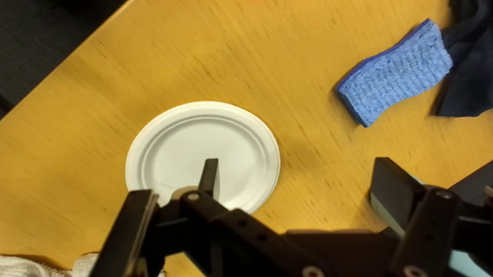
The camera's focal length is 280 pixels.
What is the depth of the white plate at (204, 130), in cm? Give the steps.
Actual size ≈ 16.6 cm
Edge pixels: (130, 148), (279, 161)
Size in the image = sqrt((279 - 130)^2 + (161 - 148)^2) = 150 px
Distance from the camera = focal length * actual size / size in the image = 280 * 16.6 / 150 = 31.0 cm
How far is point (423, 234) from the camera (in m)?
0.09
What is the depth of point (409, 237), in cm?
9.0
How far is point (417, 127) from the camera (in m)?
0.35
